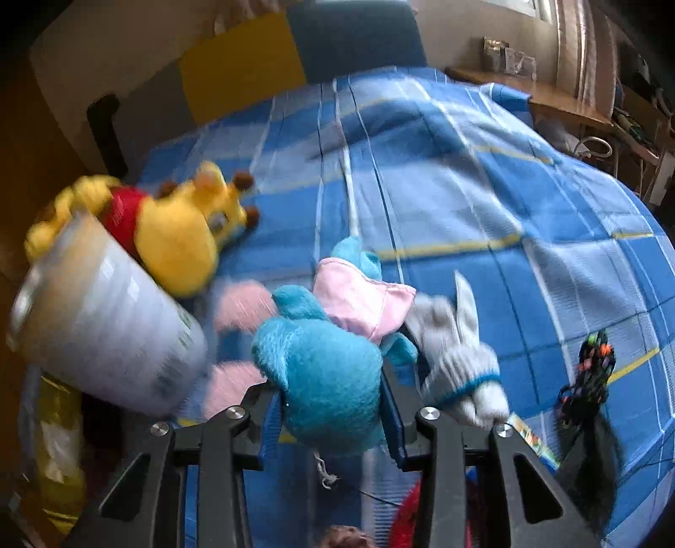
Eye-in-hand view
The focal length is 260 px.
Relative to the camera, the point at x=328, y=344 sits at a depth of 9.7 cm.
Measured from the camera, the closer of the point at x=525, y=355 and the blue plush toy located at x=329, y=371 is the blue plush toy located at x=329, y=371.
Relative to the camera, the pink-ended roll located at x=241, y=308 sits at a depth of 19.4 cm.
Given the white glove located at x=460, y=367 and the blue checked bedspread located at x=464, y=190, the farther one from the lens is the blue checked bedspread.
